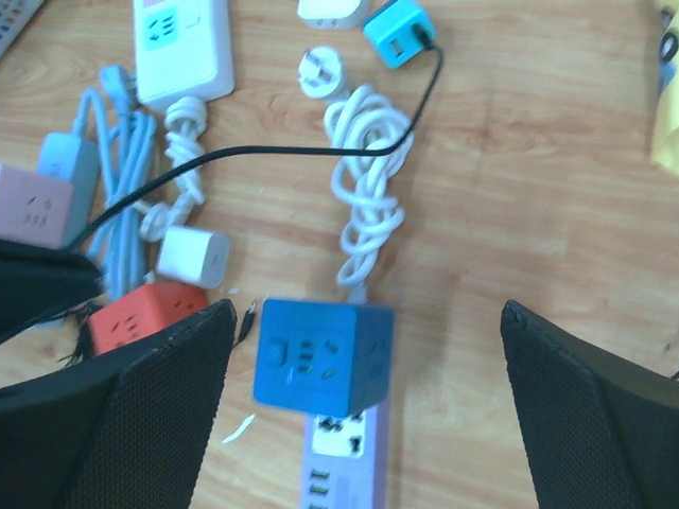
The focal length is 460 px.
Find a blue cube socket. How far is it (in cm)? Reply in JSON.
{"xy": [325, 355], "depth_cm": 23.9}
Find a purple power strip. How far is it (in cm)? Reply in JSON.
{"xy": [348, 467], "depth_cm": 29.0}
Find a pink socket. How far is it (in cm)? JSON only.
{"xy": [7, 203], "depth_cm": 34.3}
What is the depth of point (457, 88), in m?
0.336
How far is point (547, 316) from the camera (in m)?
0.298
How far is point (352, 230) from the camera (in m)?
0.333
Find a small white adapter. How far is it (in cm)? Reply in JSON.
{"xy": [194, 256], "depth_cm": 34.7}
